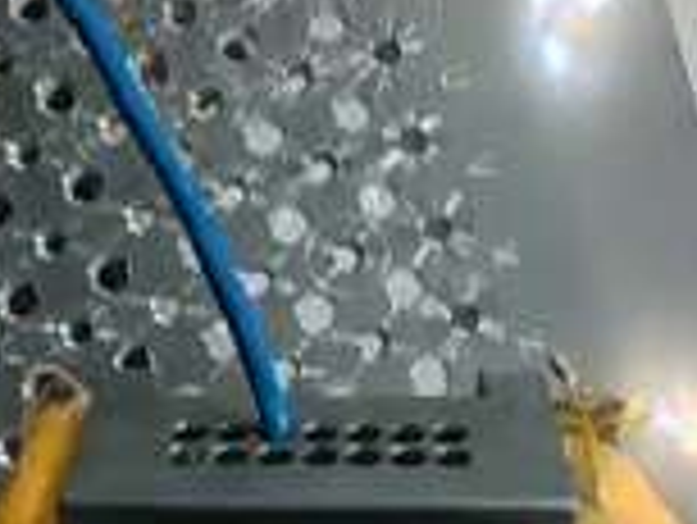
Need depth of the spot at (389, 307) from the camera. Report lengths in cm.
It's about 30.4 centimeters away.
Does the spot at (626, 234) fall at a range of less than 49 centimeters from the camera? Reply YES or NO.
YES
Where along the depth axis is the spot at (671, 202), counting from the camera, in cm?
It's 31.1 centimeters away.
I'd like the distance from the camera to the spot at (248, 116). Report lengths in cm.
Approximately 30.6 centimeters.
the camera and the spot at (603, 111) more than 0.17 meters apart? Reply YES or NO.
YES
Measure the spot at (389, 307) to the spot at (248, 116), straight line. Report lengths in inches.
About 2.1 inches.
